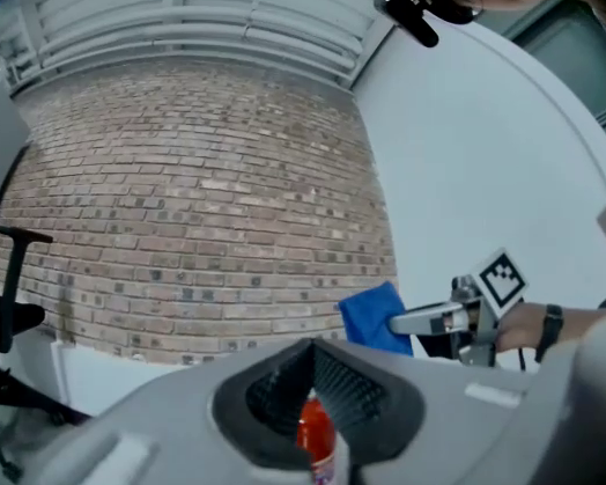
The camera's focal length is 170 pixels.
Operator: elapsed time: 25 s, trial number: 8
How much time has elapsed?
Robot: The elapsed time is 25 s.
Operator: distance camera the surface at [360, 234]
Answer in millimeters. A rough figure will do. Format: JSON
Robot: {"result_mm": 657}
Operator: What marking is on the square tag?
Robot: It has a black-and-white blocky pattern, like a fiducial marker.
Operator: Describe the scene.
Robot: A wide-angle view shows a brick wall beside a plain white surface, with white slats along the top. On the right, a wrist with a dark band is next to a gripper device holding something blue. A dark gripper and a red object are in the foreground.
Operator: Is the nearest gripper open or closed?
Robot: It looks partly open.
